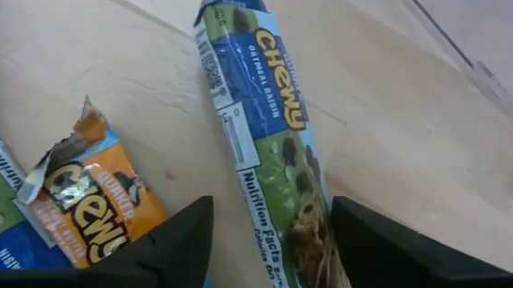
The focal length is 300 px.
gripper aim correction toward the blue-and-green bar @ column 271, row 165 - Left 0.3 centimeters, up 2.5 centimeters.
the orange bar @ column 89, row 206 in-plane fingertip correction - Left 5.8 centimeters, up 1.1 centimeters.
